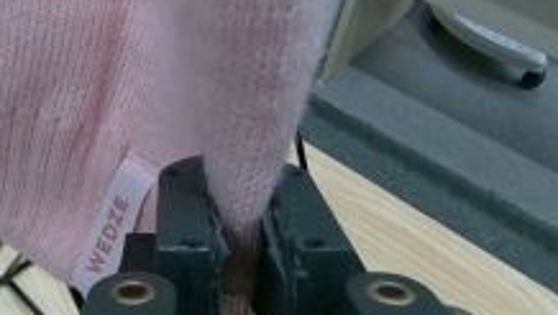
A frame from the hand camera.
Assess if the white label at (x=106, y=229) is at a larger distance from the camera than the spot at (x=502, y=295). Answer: No.
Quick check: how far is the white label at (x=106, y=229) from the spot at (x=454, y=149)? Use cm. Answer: Straight line: 144 centimetres.
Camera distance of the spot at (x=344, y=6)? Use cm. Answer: 145 centimetres or so.
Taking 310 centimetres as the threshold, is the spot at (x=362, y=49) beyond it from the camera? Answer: No.
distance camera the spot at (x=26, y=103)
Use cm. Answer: The camera is 13 centimetres from the spot at (x=26, y=103).
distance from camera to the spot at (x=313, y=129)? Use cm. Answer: It's roughly 144 centimetres from the lens.
